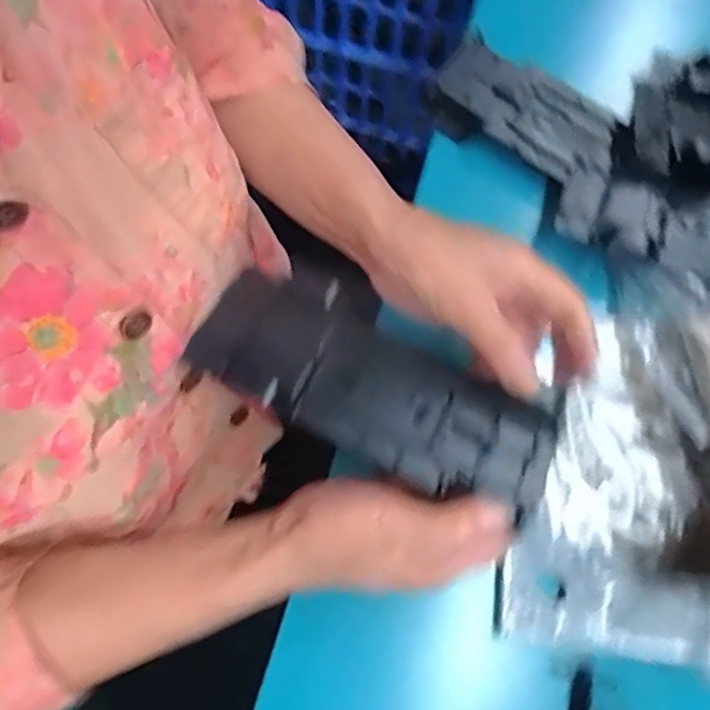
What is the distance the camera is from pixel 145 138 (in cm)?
26.6

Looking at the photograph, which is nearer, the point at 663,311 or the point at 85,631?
the point at 85,631

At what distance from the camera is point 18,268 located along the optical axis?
0.231 m

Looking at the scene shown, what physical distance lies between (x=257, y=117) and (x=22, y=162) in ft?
0.545

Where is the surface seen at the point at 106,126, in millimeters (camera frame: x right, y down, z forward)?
(-99, -91, 248)

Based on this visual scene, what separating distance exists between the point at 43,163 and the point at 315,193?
0.155 m

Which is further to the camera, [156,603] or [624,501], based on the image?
[624,501]

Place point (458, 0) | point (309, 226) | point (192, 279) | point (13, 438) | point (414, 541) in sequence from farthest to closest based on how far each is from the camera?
point (458, 0), point (309, 226), point (192, 279), point (414, 541), point (13, 438)

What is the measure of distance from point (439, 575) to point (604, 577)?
136mm

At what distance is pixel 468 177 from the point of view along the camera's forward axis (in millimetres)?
433

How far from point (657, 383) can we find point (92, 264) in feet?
1.054

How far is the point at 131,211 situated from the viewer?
0.266 metres

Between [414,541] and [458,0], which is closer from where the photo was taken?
[414,541]

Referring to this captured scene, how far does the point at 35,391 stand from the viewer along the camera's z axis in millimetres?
249

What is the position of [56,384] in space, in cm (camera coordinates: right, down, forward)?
(-12.2, 1.2, 25.5)

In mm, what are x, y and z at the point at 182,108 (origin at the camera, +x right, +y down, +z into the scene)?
(-77, -111, 279)

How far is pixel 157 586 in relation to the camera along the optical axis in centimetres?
30.2

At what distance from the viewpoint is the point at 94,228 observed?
24.9cm

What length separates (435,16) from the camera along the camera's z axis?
0.608 m

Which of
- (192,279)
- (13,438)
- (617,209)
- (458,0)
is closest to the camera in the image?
(13,438)

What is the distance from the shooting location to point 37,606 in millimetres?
287

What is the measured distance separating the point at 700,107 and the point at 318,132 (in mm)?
261
